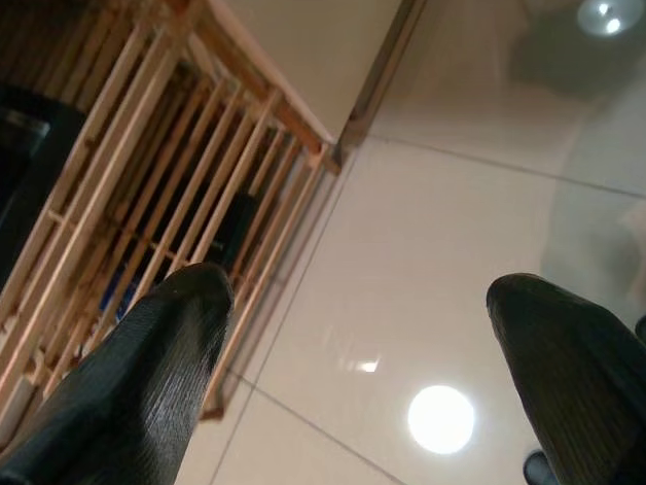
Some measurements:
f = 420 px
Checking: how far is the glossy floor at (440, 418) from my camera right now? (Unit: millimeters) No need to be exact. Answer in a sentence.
In this image, the depth of the glossy floor at (440, 418) is roughly 652 mm.
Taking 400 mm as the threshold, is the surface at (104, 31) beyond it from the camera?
yep
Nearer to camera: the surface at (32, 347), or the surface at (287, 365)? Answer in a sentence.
Between the surface at (32, 347) and the surface at (287, 365), the one that comes first in depth is the surface at (32, 347).
